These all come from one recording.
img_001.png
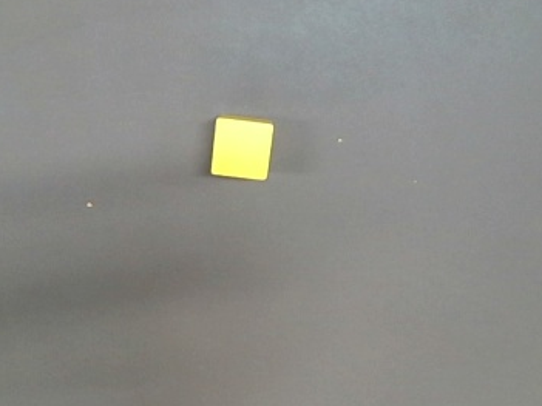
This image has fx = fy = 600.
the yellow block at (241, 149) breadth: 5.2 cm.
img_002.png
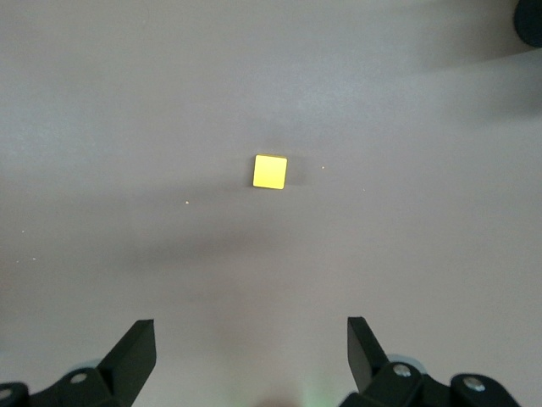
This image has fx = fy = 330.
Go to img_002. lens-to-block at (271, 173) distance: 52.2 cm.
